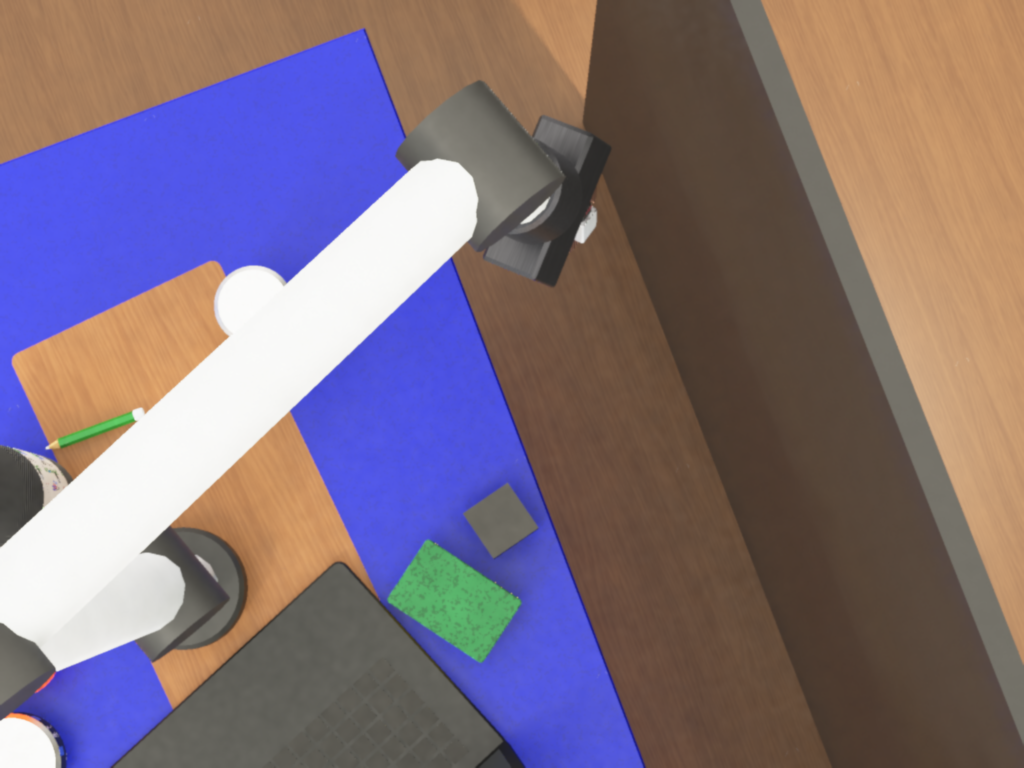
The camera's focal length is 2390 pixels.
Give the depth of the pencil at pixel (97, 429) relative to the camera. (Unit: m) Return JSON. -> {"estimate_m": 2.10}
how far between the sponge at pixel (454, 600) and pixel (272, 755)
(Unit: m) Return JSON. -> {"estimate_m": 0.21}
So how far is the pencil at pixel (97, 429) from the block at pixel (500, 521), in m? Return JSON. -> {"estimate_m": 0.37}
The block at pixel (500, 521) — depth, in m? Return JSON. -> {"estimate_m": 2.06}
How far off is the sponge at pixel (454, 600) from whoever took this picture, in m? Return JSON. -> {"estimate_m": 2.06}
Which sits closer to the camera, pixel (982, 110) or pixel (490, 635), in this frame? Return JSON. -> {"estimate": "pixel (490, 635)"}
